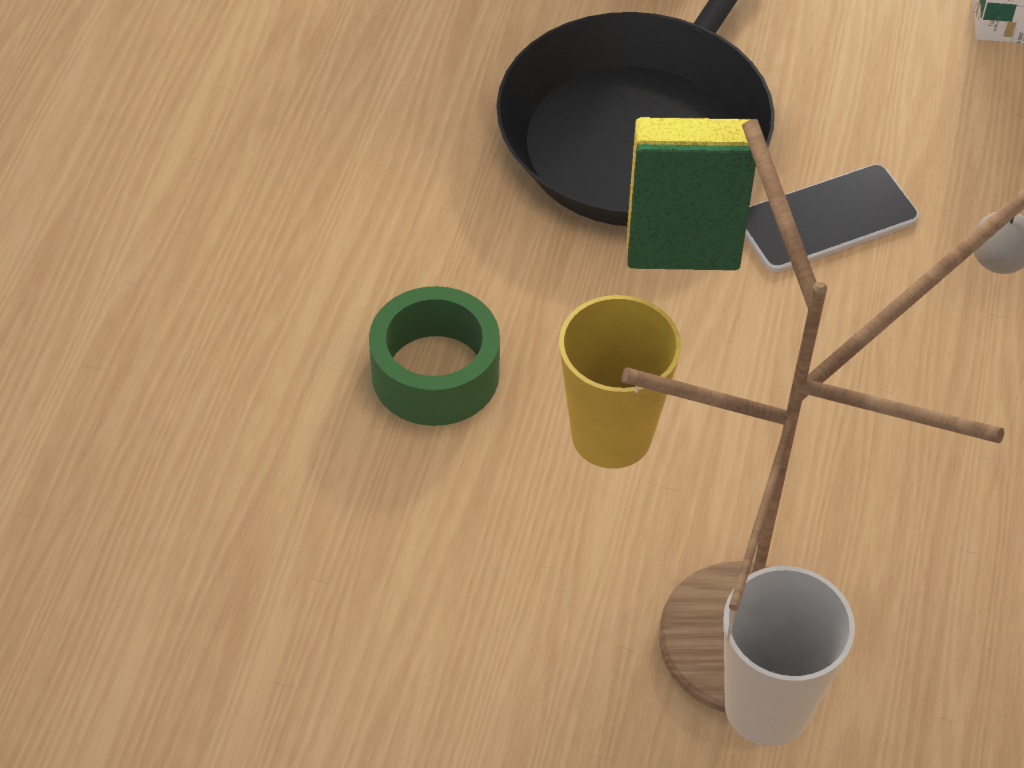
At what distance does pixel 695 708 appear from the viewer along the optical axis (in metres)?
1.415

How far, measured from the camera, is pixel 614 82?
5.841 feet

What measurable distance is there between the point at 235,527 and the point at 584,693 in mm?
296

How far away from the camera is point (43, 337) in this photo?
160.6 centimetres

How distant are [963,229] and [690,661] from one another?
49.6 cm

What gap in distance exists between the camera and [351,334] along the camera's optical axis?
1.612 meters

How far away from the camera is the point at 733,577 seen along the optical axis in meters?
1.463

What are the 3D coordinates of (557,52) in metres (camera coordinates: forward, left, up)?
(1.768, -0.041, 0.296)

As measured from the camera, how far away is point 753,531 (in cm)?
114.5

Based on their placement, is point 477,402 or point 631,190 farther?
point 477,402

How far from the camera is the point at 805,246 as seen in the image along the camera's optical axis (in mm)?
1663

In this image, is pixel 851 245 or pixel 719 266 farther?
pixel 851 245

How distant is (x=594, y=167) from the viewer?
1.719m

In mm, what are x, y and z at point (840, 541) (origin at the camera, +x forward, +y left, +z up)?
(1500, -249, -119)

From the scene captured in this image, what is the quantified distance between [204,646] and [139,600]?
0.064 meters

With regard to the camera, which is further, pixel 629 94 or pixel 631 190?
pixel 629 94

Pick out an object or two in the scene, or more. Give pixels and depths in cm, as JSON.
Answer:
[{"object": "cup", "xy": [603, 358], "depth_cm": 127.7}]

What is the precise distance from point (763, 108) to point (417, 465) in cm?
45.7
